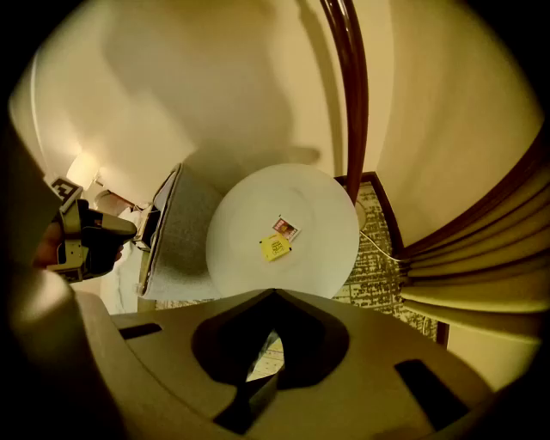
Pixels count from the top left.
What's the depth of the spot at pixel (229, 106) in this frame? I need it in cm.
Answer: From the viewpoint of this photo, the spot at pixel (229, 106) is 46.0 cm away.
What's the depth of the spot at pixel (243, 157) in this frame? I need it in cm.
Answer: From the viewpoint of this photo, the spot at pixel (243, 157) is 74.0 cm away.
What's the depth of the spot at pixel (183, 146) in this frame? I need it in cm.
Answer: From the viewpoint of this photo, the spot at pixel (183, 146) is 62.6 cm away.
